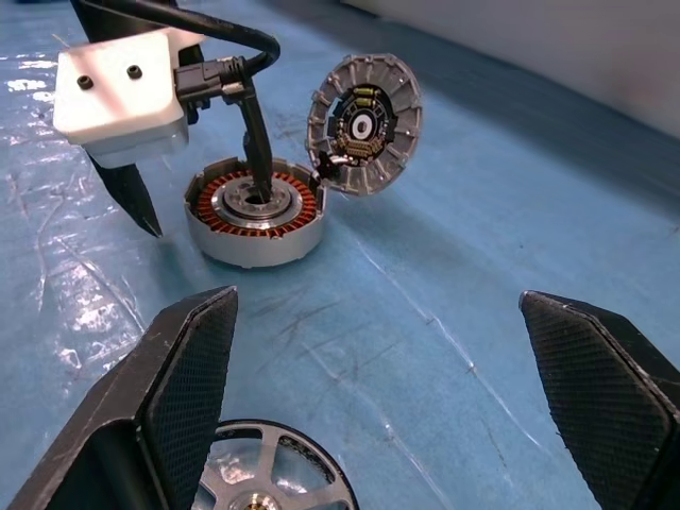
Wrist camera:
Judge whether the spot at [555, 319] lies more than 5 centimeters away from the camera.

yes

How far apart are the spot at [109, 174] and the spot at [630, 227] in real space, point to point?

39.0 centimeters

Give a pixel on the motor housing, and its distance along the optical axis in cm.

[252, 211], 26.7 centimeters

